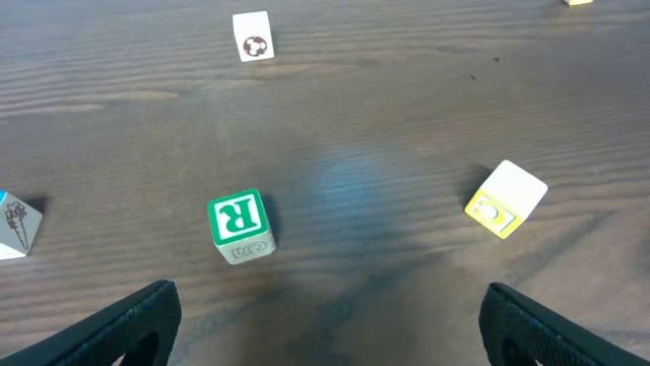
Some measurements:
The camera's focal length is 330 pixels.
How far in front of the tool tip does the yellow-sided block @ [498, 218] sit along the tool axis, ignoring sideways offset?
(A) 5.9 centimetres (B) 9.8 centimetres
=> B
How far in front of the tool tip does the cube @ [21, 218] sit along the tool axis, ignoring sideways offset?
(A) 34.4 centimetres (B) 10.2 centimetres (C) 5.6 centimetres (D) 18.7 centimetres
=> B
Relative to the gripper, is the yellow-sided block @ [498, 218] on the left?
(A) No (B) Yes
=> A
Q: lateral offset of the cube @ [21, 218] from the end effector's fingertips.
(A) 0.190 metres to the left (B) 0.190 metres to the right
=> A
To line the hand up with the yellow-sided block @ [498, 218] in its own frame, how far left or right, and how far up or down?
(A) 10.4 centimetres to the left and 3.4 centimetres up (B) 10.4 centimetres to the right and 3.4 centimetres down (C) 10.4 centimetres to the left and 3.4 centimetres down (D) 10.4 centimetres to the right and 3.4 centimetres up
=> B
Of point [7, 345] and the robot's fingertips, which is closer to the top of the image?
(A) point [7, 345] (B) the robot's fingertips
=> B
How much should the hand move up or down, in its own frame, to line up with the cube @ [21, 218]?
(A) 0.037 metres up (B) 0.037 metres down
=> B
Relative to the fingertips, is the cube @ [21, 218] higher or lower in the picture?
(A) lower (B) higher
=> B
